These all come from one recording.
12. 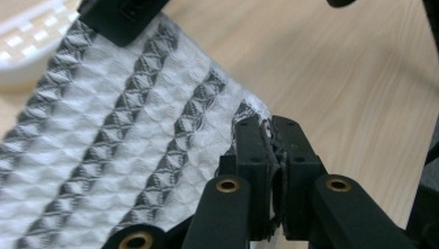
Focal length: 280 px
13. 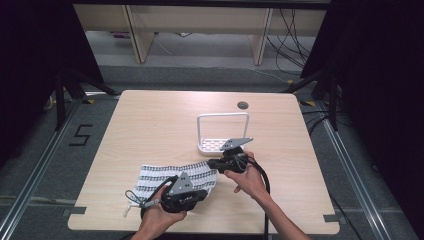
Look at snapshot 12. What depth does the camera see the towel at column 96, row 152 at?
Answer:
5.7 inches
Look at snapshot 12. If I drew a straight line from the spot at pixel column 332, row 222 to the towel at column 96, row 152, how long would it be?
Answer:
4.7 inches
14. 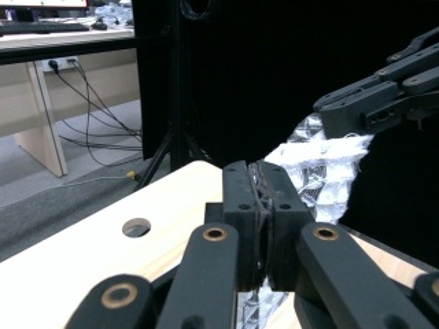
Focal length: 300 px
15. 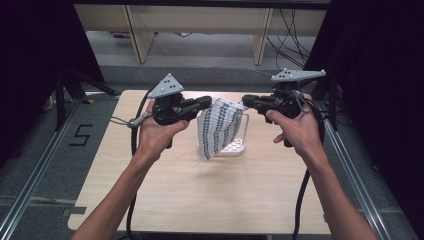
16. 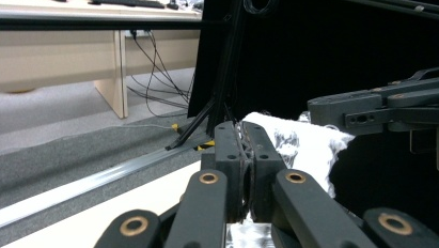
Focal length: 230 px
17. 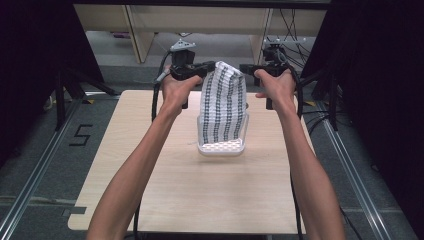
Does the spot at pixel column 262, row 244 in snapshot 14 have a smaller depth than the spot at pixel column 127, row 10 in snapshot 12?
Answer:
yes
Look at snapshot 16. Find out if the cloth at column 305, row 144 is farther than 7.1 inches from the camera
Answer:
no
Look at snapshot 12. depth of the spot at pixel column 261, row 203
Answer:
3.1 inches
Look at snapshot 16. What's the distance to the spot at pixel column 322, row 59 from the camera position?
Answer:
39.5 inches
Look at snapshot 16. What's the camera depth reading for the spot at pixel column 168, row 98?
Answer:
77.9 inches
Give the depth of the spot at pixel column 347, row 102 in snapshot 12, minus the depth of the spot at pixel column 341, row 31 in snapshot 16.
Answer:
-28.1 inches
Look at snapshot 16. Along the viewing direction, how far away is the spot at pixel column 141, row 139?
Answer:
59.1 inches
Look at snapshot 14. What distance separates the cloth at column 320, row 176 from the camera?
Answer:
6.0 inches
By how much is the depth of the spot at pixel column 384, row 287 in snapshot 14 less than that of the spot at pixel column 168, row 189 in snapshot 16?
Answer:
16.2 inches
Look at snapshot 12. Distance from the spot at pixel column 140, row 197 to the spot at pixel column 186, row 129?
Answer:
1.7 inches
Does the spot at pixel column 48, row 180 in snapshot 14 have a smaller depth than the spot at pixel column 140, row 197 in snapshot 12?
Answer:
no
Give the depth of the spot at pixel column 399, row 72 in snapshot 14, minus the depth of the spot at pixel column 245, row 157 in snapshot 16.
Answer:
3.1 inches
